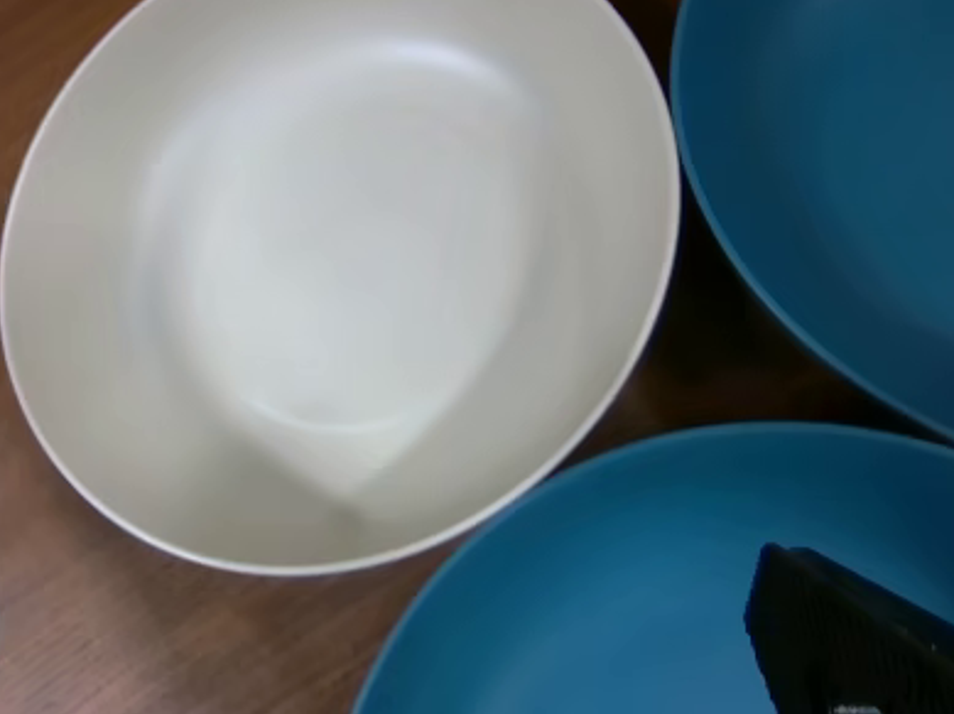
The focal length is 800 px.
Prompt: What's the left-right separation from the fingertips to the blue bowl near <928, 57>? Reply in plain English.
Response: About 6.5 inches to the right, I think.

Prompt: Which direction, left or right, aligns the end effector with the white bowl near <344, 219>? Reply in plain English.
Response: That's left.

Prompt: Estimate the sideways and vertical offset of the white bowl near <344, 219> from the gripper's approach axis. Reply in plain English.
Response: It's 0.7 inches to the left and 0.8 inches down in the gripper's frame.

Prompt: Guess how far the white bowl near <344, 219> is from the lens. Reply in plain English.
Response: Around 10.9 inches.

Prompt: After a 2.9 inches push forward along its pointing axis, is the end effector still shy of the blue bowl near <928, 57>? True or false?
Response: true

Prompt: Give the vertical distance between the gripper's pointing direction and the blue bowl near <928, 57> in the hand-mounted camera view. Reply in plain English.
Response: Approximately 1.4 inches up.

